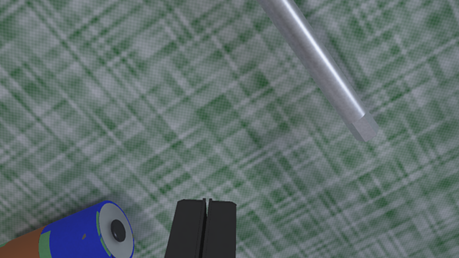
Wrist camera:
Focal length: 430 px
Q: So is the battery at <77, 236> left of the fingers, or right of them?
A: Pretty sure it's left.
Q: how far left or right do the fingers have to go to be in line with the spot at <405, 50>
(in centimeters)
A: My estimate is 6.7 cm to the right.
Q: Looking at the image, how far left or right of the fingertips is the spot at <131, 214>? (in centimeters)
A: 3.9 cm to the left, more or less.
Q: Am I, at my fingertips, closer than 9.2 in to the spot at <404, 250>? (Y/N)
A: Y
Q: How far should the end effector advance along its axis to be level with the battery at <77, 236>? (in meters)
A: It's 0.013 m.
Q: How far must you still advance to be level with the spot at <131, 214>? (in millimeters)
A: About 33 mm.
